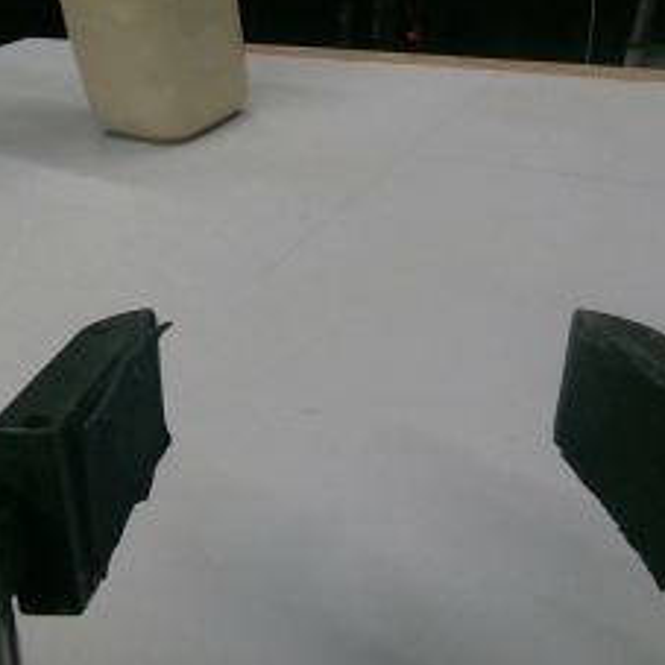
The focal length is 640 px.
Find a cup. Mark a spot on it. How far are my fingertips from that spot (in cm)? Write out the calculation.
Where the fingertips would meet: at (359, 385), depth: about 11.2 cm
Cup: at (156, 60), depth: about 33.8 cm
Forward = object depth - fingertip depth = 33.8 - 11.2 = 22.6 cm
Right of the fingertips: about -9.0 cm
Down from the fingertips: about -15.7 cm
Total distance = sqrt(forward^2 + right^2 + down^2) = sqrt(22.6^2 + (-9.0)^2 + (-15.7)^2) = 29.0 cm
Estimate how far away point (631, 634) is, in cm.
13.1
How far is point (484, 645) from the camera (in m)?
0.132
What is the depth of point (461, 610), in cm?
13.8
